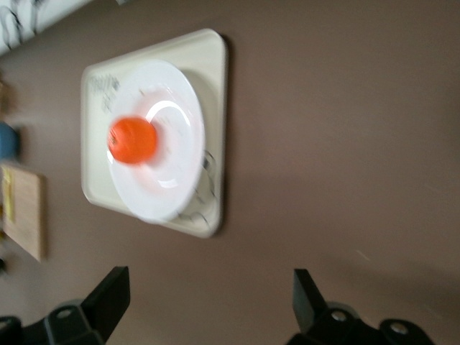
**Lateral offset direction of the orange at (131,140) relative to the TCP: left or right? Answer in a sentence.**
Relative to the end effector, the orange at (131,140) falls on the left.

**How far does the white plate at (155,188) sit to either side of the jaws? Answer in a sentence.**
The left/right displacement of the white plate at (155,188) relative to the tool tip is 11 cm left.

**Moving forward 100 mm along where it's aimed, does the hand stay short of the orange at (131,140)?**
yes

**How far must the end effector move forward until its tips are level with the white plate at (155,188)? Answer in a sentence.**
Along the tool axis, the white plate at (155,188) sits beyond the tool tip by 29 cm.

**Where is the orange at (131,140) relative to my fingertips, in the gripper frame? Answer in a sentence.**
In the end effector's own frame, reaching the orange at (131,140) takes a move of 13 cm left, 8 cm up and 25 cm forward.

